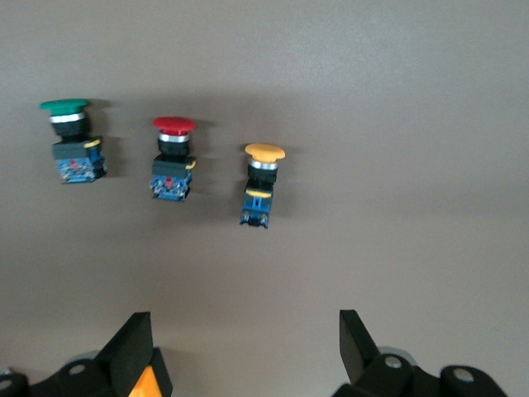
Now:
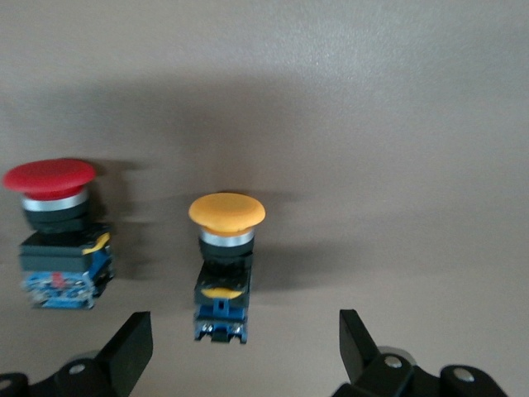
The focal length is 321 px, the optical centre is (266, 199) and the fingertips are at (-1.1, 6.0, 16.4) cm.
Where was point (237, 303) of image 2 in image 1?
[265, 202]
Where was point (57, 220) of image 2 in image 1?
[175, 147]
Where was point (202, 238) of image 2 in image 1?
[249, 163]
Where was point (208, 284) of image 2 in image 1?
[251, 189]
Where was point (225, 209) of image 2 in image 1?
[264, 149]
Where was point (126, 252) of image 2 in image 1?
[200, 176]
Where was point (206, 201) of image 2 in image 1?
[253, 145]
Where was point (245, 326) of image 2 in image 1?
[268, 218]
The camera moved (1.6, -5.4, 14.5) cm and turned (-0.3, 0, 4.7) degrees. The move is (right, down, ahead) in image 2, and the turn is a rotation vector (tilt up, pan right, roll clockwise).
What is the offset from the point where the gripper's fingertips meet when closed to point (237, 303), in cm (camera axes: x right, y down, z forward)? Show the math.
Match in image 1: (265, 202)
Lens distortion: small
Corrected for the turn = (265, 202) rotated by (0.3, 0, -4.7) degrees = (265, 200)
Disparity in y = 200 - 303 = -103 px
Pixels from centre = 200 - 199 = 1 px
Depth = (focal length * move down - pixels from centre * move ahead) / disparity = (321 * (-5.4) - 1 * 14.5) / (-103) = (-1733.4 - 14.5) / (-103) = -1747.9 / (-103) = 17.0 cm
Right of the camera = (x - centre x) * depth / focal length = (237 - 266) * 17.0 / 321 = -1.5 cm
Down from the camera = (y - centre y) * depth / focal length = (303 - 199) * 17.0 / 321 = 5.5 cm
From the fingertips = (right, down, depth) - fingertips = (-1.5, 5.5, 17.0) - (-1.1, 6.0, 16.4) = (-0.4, -0.5, 0.6) cm
Would the fingertips close on that exact spot? maybe
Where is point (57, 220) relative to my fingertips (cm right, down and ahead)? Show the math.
Match in image 1: (175, 147)
Lens distortion: small
Corrected for the turn = (175, 147) rotated by (0.3, 0, -4.7) degrees = (171, 153)
Disparity in x = 171 - 57 = 114 px
Pixels from centre = 171 - 266 = -95 px
Depth = (focal length * move right - pixels from centre * move ahead) / disparity = (321 * 1.6 - (-95) * 14.5) / 114 = (513.6 - (-1377.5)) / 114 = 1891.1 / 114 = 16.6 cm
Right of the camera = (x - centre x) * depth / focal length = (57 - 266) * 16.6 / 321 = -10.8 cm
Down from the camera = (y - centre y) * depth / focal length = (220 - 199) * 16.6 / 321 = 1.1 cm
From the fingertips = (right, down, depth) - fingertips = (-10.8, 1.1, 16.6) - (-1.1, 6.0, 16.4) = (-9.7, -4.9, 0.2) cm
Would the fingertips close on that exact spot? no
